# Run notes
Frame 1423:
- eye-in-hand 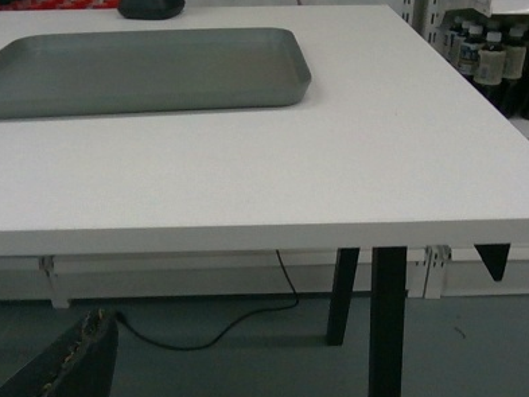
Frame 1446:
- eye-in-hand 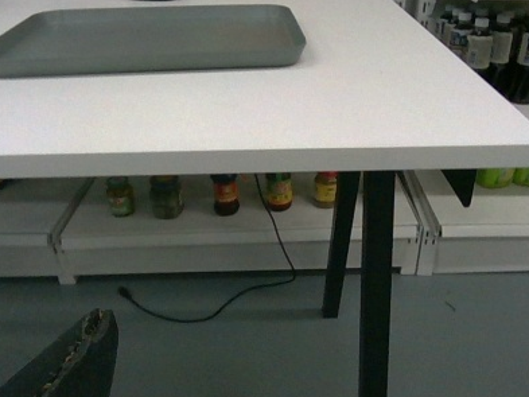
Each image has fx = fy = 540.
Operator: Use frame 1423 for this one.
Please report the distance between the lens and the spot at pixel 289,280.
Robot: 134.2 cm
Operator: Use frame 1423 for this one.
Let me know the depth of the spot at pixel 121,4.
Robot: 88.0 cm
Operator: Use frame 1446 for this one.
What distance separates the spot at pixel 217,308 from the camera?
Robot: 135.7 cm
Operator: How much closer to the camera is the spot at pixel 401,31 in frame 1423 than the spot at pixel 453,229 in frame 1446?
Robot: 56.2 cm
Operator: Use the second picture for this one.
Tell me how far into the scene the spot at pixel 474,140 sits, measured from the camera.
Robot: 42.3 cm
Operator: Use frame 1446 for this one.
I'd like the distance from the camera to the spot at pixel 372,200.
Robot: 64.9 cm
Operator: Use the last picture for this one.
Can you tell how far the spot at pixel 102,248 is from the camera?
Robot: 137.9 cm
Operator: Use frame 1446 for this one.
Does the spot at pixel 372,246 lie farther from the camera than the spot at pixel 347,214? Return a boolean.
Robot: false
